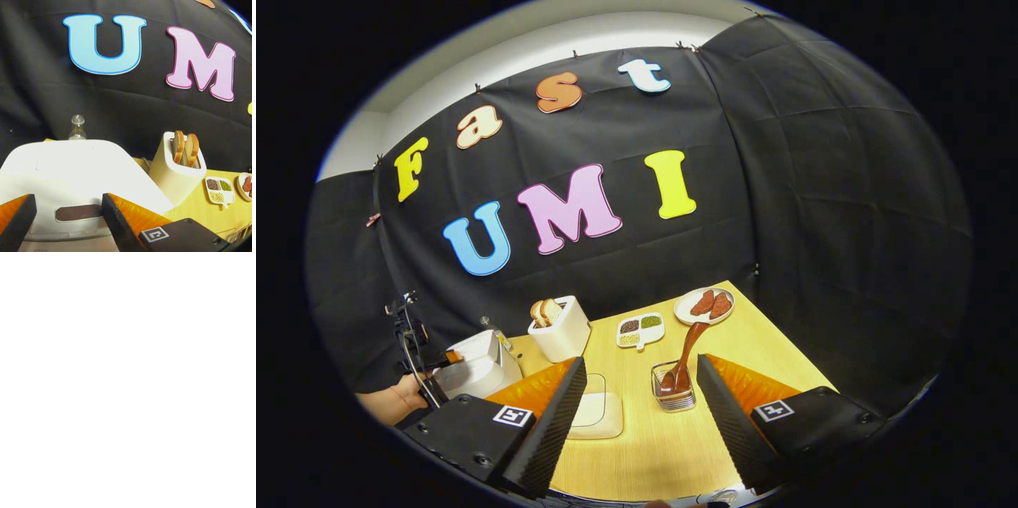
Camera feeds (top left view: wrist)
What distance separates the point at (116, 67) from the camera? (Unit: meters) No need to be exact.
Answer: 0.52
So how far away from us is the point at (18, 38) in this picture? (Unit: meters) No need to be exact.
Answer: 0.42
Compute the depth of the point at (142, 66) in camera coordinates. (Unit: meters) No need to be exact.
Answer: 0.53
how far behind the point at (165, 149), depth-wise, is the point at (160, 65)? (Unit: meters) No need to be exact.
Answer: 0.12
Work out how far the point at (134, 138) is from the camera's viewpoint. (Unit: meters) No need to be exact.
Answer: 0.64
